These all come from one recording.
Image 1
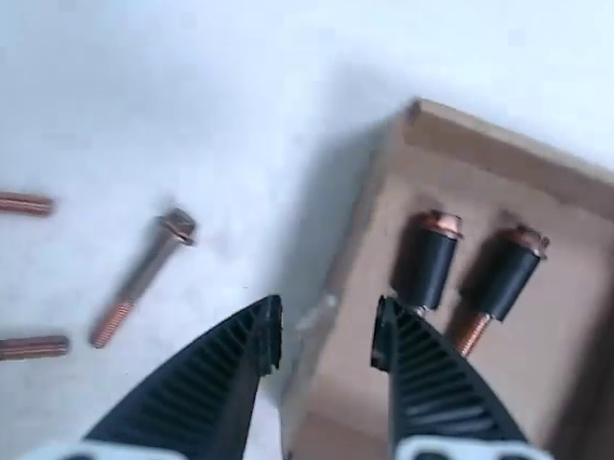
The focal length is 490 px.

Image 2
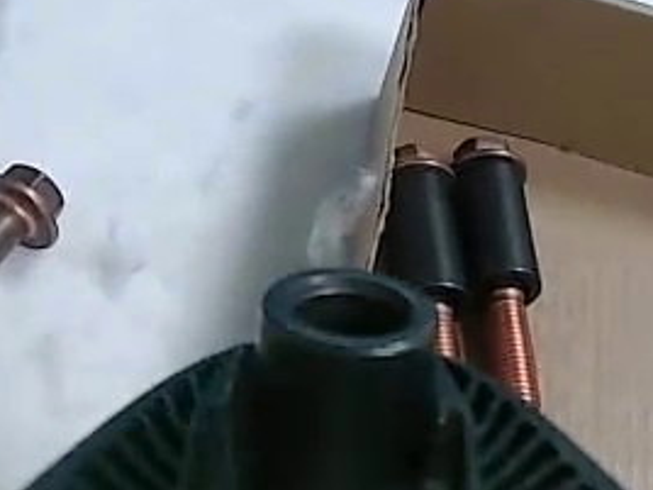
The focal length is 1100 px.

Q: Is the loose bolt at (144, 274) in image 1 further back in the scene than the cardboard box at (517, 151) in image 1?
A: yes
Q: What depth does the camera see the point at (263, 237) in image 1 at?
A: 22.3cm
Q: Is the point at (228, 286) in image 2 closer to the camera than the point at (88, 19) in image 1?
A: no
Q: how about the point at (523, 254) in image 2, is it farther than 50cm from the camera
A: no
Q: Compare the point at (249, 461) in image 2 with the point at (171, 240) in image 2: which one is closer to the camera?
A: the point at (249, 461) in image 2
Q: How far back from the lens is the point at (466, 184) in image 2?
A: 25.8cm
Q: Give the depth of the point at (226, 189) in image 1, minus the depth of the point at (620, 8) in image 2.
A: -4.2cm
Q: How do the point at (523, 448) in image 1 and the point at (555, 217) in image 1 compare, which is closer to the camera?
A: the point at (523, 448) in image 1
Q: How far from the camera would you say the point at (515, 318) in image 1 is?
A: 23.4cm
